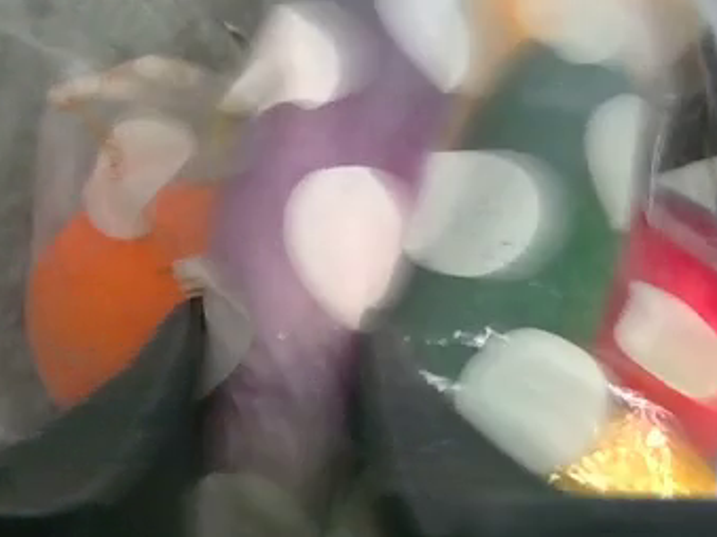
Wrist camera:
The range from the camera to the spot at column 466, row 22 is 14.6 cm.
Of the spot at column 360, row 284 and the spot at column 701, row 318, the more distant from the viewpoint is the spot at column 701, row 318.
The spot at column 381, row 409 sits 9.9 cm from the camera.
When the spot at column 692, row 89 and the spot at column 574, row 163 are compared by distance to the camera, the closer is the spot at column 574, row 163.
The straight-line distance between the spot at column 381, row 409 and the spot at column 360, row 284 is 3.2 cm.
